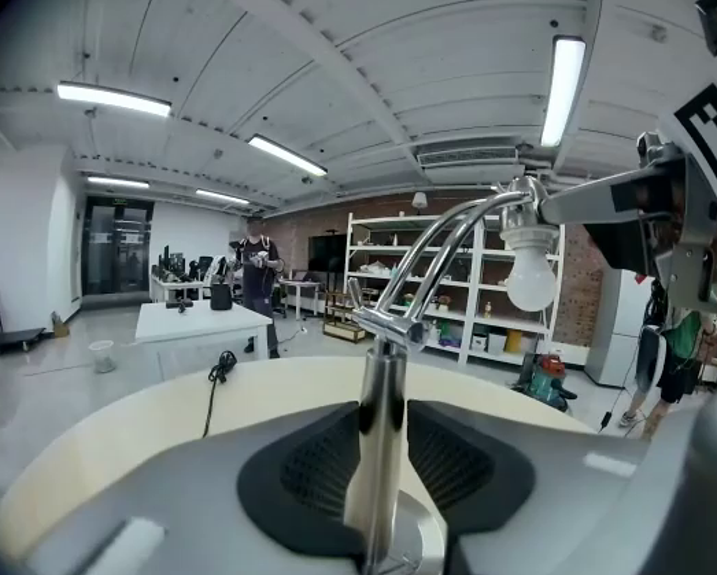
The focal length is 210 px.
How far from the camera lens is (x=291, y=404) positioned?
0.391 meters

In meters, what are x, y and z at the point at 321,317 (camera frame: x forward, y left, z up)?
(4.461, 0.813, -0.651)

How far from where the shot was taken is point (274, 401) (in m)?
0.393

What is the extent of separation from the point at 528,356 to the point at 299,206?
551.0 cm

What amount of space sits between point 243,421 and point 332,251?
3.886 metres

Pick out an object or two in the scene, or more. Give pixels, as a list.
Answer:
- upright chrome post [381,437]

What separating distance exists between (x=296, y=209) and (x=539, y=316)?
18.457 feet

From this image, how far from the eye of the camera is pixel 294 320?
4046 mm

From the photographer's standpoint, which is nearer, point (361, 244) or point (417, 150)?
point (417, 150)

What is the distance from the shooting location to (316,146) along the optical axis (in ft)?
9.623

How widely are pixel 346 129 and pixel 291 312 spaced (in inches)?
150.46

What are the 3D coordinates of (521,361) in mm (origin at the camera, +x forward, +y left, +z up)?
(1951, -1963, -882)

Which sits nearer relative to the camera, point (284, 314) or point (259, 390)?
point (259, 390)

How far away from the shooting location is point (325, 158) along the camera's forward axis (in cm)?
333.7

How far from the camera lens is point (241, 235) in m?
5.682

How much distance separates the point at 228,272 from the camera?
356.8 cm

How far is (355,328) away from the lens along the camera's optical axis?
311.5cm

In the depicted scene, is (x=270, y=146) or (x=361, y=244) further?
(x=361, y=244)
